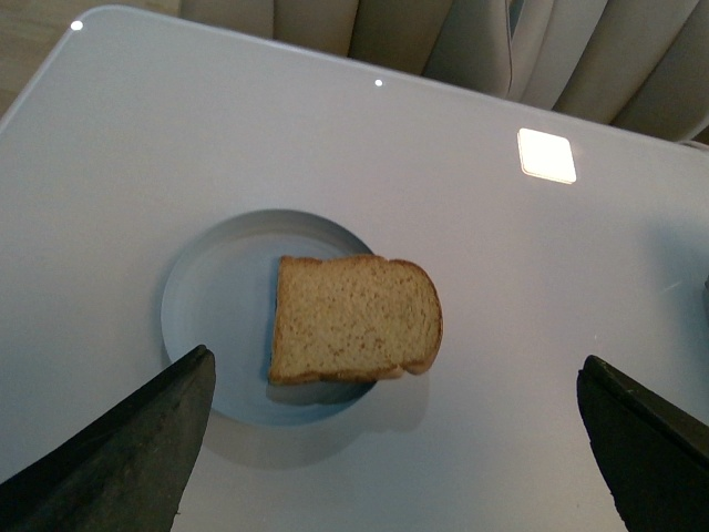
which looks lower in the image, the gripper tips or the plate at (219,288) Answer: the gripper tips
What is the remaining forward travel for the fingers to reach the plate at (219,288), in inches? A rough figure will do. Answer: 10 inches
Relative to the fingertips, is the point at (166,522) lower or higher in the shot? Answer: lower
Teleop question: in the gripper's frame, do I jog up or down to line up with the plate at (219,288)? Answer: down
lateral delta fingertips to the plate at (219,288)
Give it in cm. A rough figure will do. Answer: left by 13 centimeters
